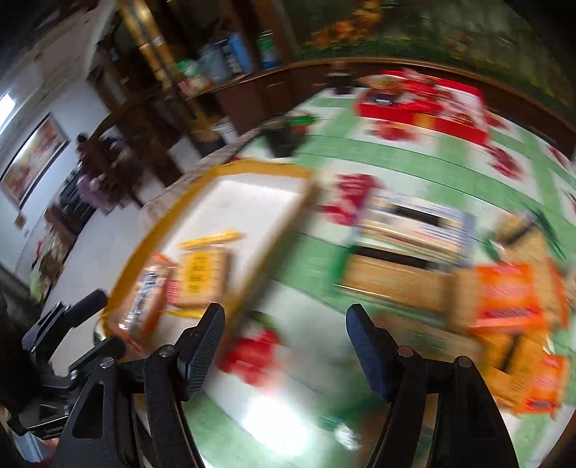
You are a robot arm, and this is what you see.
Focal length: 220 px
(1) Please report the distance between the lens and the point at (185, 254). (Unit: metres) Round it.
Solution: Around 0.25 m.
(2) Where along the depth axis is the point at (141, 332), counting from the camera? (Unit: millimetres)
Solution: Close to 207 mm.
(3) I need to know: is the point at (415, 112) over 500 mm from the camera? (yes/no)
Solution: no
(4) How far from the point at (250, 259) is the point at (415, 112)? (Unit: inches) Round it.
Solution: Around 14 in, point to point.
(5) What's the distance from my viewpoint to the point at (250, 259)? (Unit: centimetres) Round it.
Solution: Roughly 24 cm.
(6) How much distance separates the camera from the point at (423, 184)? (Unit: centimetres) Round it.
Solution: The point at (423, 184) sits about 22 cm away.
